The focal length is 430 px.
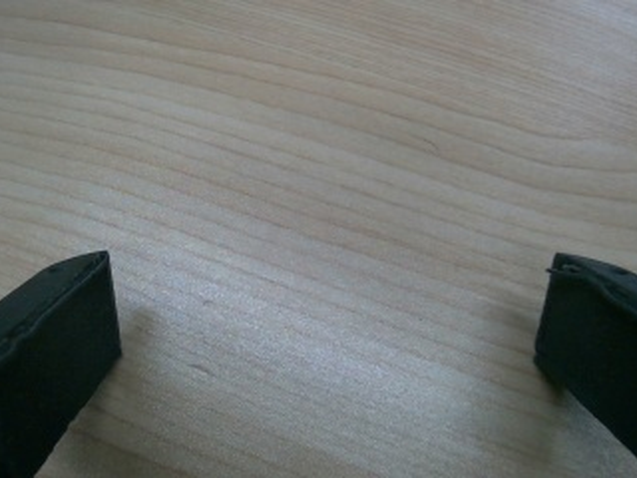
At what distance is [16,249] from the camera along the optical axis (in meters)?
0.102

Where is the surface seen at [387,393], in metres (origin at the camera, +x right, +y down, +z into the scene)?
(0.014, 0.033, 0.093)

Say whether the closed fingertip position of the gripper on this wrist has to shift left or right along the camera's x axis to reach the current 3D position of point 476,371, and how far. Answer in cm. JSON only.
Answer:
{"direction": "right", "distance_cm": 3.4}

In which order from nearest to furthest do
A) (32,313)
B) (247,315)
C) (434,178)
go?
(32,313) < (247,315) < (434,178)

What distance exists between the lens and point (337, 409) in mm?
91

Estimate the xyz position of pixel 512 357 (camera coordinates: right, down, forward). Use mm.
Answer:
(43, 26, 99)

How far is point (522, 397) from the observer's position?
0.311 feet

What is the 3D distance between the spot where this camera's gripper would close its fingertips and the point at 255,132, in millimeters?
44

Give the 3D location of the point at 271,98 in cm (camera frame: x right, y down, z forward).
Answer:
(-1.4, -4.2, 12.8)

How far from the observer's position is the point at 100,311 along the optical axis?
0.074 meters

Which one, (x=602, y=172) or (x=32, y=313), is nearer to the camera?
(x=32, y=313)

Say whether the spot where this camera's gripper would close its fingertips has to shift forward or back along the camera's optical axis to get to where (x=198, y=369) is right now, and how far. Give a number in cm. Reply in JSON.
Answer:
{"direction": "back", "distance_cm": 2.0}

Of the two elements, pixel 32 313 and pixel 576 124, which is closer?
pixel 32 313

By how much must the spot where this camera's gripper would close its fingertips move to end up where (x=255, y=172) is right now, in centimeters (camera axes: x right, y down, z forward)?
(-1.8, -2.7, 0.4)

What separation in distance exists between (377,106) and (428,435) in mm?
89

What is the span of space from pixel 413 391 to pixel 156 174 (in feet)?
0.275

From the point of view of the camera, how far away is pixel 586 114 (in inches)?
5.21

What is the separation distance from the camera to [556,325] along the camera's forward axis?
0.273ft

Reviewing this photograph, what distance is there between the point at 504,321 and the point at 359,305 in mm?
33

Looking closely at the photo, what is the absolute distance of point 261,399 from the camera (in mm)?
91

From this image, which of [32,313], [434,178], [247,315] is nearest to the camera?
[32,313]

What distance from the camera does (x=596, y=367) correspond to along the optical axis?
0.249ft

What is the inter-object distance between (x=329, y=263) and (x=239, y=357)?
3.1cm

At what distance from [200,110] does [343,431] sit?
0.094m

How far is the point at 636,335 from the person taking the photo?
0.224 ft

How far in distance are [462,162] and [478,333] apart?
4.8cm
